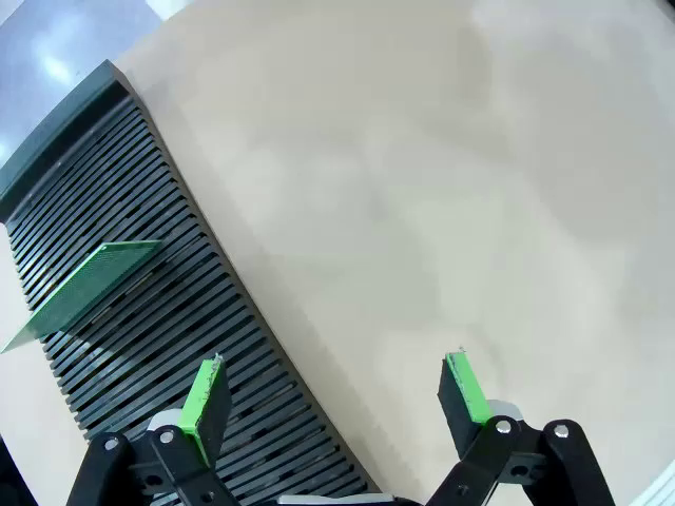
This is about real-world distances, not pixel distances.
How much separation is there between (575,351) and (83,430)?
14.94 inches

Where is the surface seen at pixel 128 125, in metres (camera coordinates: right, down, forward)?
(-0.165, -0.105, 0.258)

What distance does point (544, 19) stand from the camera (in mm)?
260

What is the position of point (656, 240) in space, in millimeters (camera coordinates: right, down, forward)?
(255, -14, 229)

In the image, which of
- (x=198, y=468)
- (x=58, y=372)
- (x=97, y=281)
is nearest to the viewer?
(x=198, y=468)

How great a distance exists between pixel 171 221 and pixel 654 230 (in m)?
0.368

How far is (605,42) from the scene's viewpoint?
252 mm

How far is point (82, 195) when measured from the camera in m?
0.254

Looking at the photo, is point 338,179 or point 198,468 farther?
point 338,179

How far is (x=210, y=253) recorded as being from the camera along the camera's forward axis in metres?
0.239

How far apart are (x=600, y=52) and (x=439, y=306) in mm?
280

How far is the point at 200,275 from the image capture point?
0.237m

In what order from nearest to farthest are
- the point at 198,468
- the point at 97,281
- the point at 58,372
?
the point at 198,468
the point at 97,281
the point at 58,372

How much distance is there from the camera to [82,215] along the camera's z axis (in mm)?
252

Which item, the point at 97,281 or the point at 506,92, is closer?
the point at 97,281

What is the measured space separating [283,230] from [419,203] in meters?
0.094

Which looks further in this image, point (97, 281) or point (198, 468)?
point (97, 281)

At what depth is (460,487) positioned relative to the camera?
0.072 meters

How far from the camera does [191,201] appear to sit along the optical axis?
25.8cm

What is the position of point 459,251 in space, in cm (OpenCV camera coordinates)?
(8.1, -0.5, 24.5)

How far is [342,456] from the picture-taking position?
0.216m

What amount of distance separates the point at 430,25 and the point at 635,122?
196 millimetres

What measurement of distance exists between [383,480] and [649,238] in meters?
0.272
